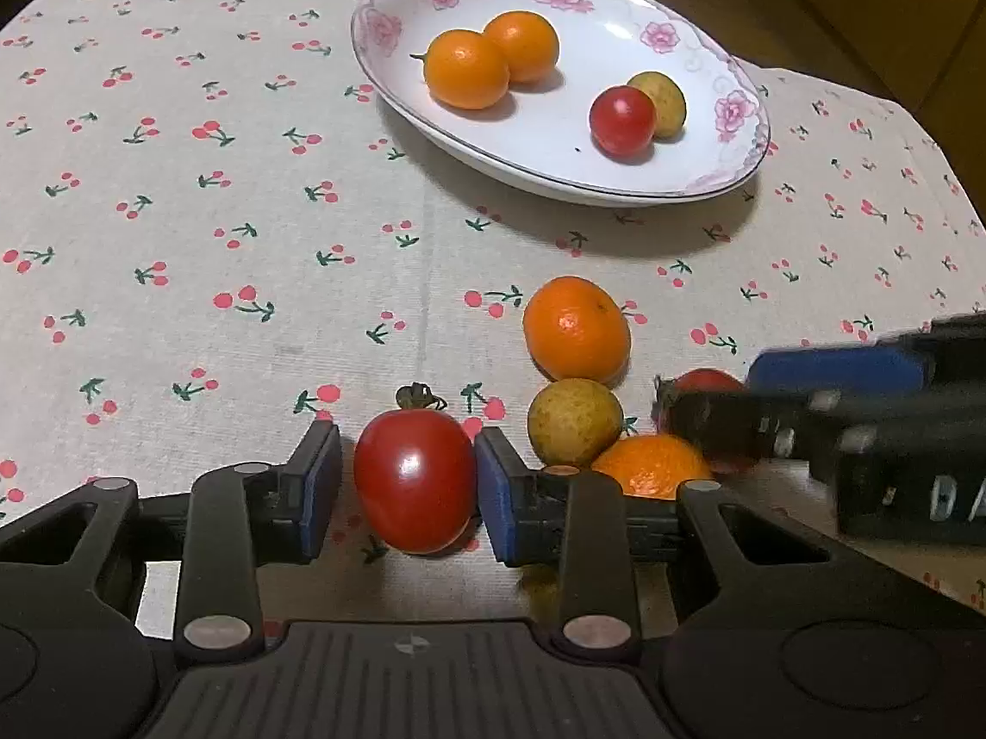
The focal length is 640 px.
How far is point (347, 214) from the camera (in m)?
0.227
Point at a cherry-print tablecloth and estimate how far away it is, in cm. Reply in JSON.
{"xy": [155, 248], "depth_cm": 20.6}
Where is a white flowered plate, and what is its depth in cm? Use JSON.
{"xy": [715, 110], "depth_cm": 27.0}
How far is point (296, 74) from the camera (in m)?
0.279
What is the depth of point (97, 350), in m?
0.179
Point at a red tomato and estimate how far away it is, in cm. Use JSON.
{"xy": [415, 481], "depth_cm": 13.5}
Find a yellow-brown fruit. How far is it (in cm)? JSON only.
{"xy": [575, 422], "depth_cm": 16.3}
